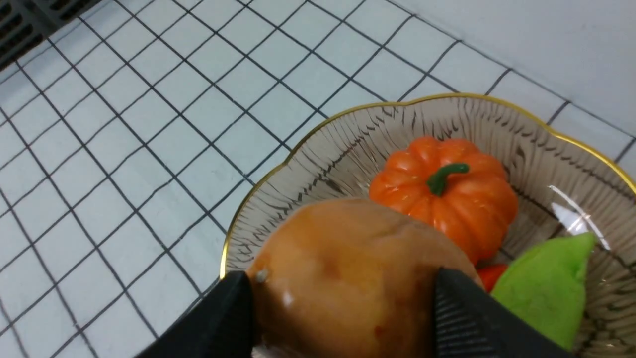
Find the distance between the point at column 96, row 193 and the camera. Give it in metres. 0.381 m
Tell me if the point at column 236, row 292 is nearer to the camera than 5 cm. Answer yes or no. no
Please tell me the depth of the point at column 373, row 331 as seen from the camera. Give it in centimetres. 9.7 cm
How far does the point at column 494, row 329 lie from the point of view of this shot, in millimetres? 84 mm
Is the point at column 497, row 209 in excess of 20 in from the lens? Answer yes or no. no
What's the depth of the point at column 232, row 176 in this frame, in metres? 0.361 m
